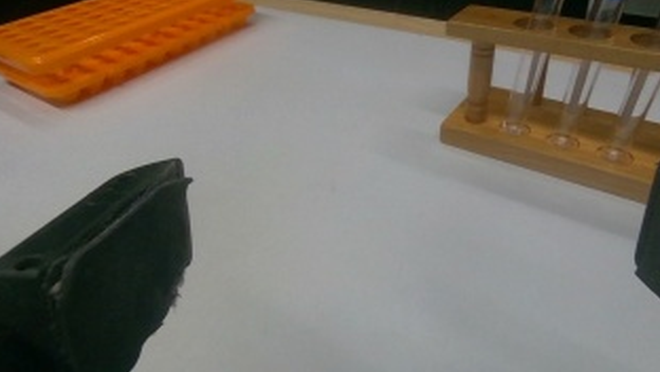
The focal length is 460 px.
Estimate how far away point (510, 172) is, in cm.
28.4
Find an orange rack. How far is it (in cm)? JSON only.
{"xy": [70, 51], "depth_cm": 37.5}
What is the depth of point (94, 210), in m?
0.069
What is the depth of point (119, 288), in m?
0.067
